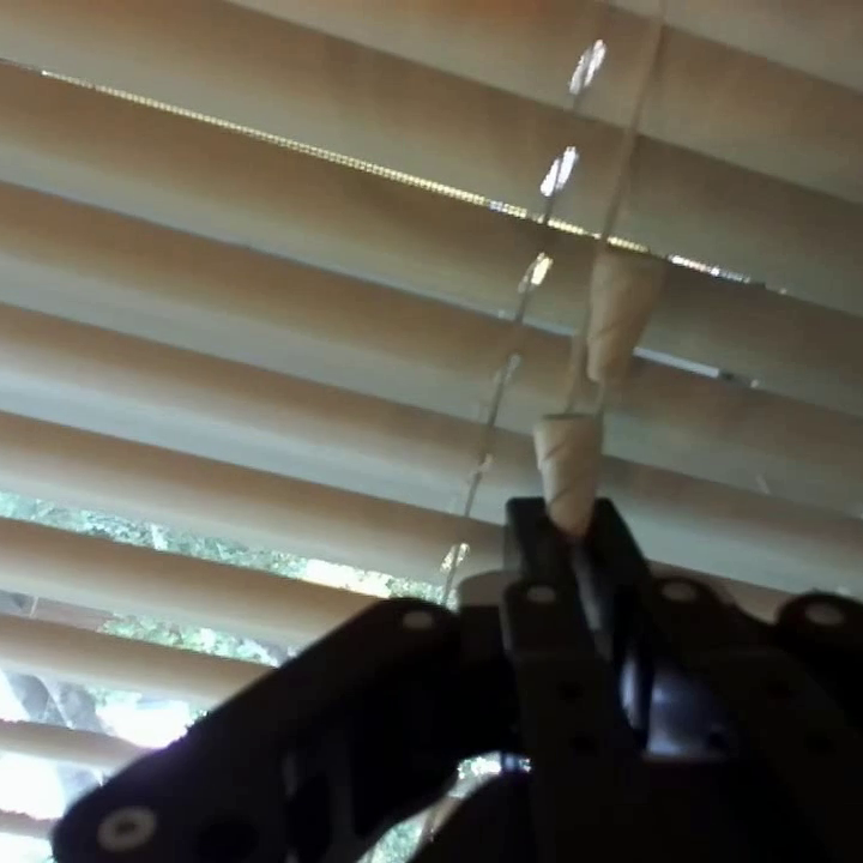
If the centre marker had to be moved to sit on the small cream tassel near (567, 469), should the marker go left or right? right
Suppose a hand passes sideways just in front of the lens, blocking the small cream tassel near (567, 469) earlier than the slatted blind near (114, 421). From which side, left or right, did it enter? right
